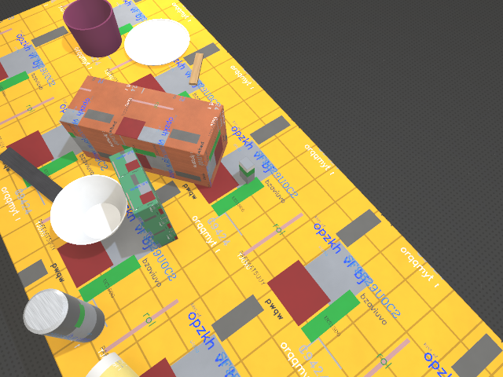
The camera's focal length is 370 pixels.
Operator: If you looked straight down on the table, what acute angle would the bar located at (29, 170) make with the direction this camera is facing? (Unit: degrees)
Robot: 53
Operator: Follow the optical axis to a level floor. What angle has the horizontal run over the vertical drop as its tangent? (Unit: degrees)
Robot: 27
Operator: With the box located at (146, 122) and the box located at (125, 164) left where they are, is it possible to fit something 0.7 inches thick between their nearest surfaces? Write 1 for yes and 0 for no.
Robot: 1
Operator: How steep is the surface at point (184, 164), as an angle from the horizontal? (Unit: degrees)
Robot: 90
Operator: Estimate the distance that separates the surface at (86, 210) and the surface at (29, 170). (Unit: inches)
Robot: 5.5
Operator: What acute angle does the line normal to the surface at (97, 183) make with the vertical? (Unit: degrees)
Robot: 64
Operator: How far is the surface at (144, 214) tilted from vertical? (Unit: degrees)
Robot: 0
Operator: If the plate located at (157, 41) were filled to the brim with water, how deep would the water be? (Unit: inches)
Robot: 0.3
